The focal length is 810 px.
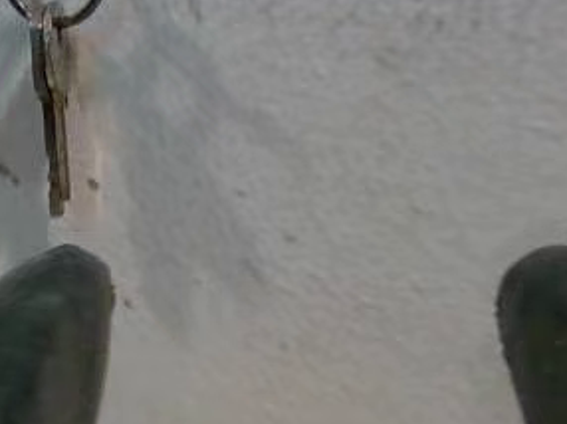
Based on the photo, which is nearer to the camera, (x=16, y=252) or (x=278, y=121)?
(x=278, y=121)

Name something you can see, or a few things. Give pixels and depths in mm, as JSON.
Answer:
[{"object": "key", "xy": [54, 100], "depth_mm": 213}]

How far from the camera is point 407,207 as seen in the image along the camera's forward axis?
0.195m

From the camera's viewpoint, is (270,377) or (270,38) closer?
(270,38)

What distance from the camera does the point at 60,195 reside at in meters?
0.222

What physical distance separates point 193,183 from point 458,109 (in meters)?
0.070

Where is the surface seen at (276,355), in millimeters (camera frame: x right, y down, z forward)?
(-2, 40, 218)

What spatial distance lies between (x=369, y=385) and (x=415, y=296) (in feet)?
0.096

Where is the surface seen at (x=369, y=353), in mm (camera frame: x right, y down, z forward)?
(22, 37, 210)

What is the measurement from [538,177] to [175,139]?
0.090 metres

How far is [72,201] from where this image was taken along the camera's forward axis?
0.733ft

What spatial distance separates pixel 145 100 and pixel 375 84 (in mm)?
60

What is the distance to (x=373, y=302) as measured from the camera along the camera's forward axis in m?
0.205

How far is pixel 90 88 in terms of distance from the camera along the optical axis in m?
0.212

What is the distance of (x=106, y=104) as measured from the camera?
0.212 meters

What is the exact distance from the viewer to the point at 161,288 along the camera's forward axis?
0.223 metres

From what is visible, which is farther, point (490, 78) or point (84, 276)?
point (490, 78)

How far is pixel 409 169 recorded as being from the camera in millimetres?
192
